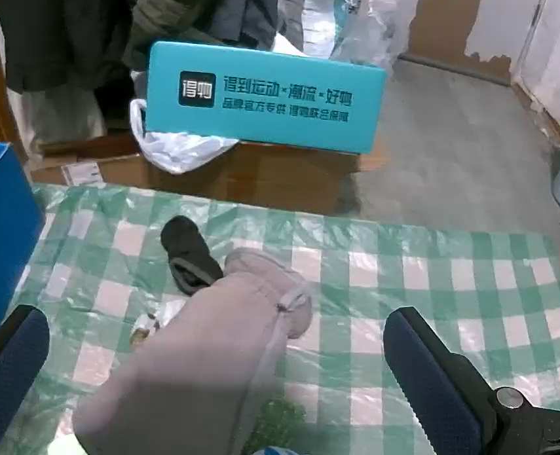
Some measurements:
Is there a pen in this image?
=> no
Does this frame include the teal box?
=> yes
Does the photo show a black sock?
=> yes
